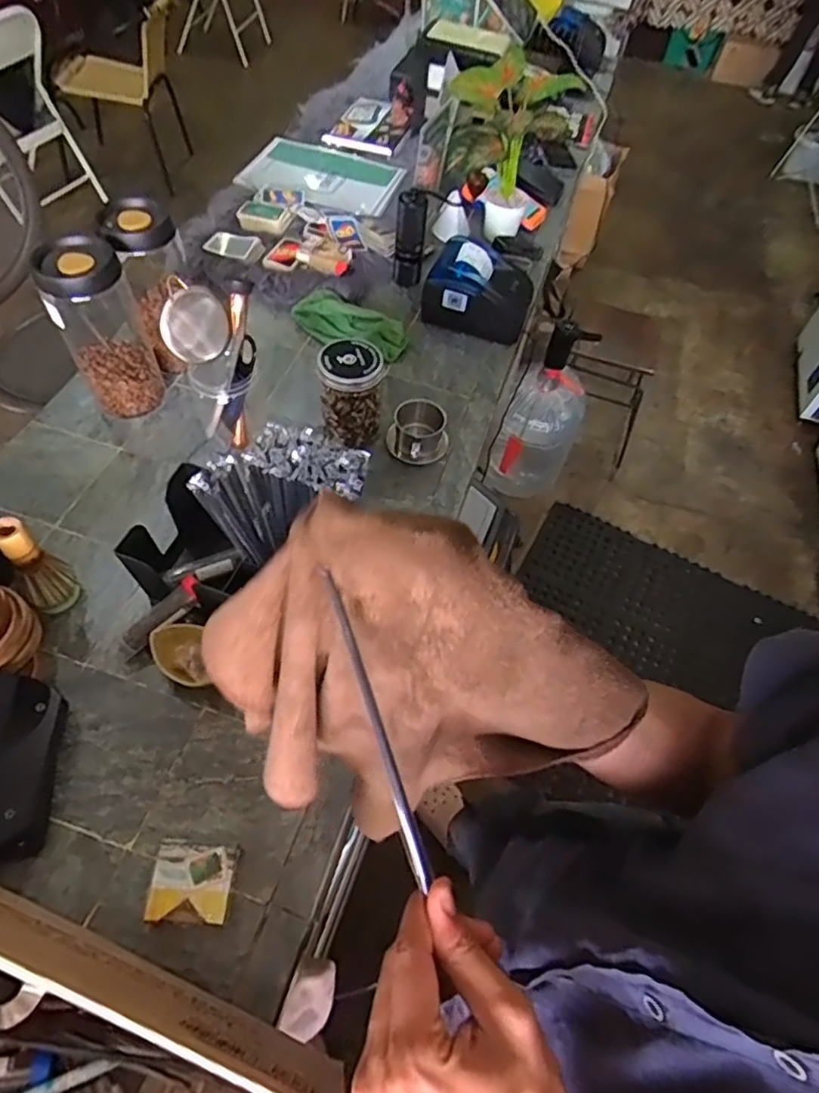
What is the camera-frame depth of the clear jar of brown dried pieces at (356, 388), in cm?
85.6
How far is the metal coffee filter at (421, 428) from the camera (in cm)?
87.9
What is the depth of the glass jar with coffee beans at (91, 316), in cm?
82.6
